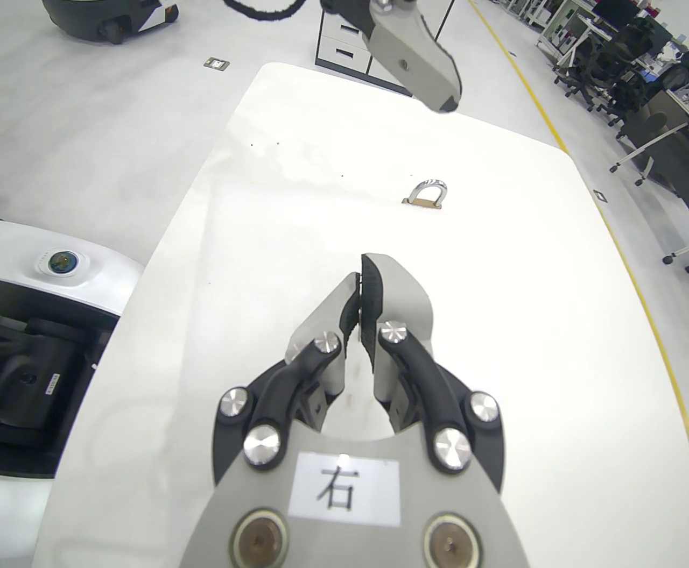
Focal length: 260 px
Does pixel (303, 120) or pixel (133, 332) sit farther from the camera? Comparing pixel (133, 332) and pixel (303, 120), the more distant object is pixel (303, 120).
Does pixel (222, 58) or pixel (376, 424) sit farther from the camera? Comparing pixel (376, 424) and pixel (222, 58), the more distant object is pixel (222, 58).
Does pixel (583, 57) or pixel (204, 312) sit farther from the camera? Comparing pixel (204, 312) and pixel (583, 57), the more distant object is pixel (583, 57).
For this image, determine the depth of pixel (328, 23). The depth of pixel (328, 23) is 67.3 inches.
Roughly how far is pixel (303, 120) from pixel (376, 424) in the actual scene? The distance from pixel (303, 120) to pixel (376, 424) is 14.9 inches.
